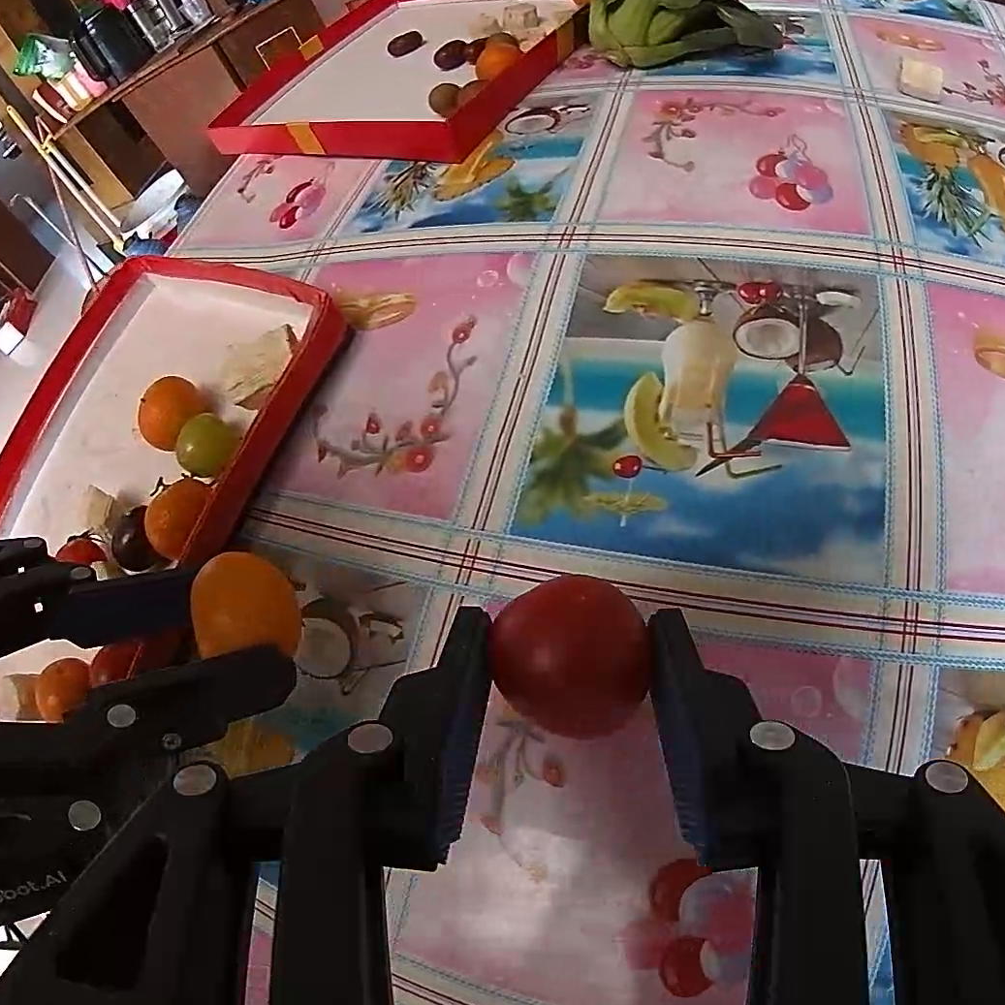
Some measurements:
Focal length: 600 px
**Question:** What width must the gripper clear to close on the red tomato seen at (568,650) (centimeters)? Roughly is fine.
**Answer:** About 3 centimeters across.

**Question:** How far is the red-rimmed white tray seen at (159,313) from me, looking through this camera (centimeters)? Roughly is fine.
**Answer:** Its depth is about 30 centimeters.

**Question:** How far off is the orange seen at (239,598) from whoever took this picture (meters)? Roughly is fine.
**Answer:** 0.13 meters from the camera.

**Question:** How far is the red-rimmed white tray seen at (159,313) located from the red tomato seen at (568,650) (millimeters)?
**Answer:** Roughly 345 millimeters.

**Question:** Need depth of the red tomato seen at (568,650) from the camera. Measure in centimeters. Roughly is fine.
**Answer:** It's roughly 10 centimeters from the lens.

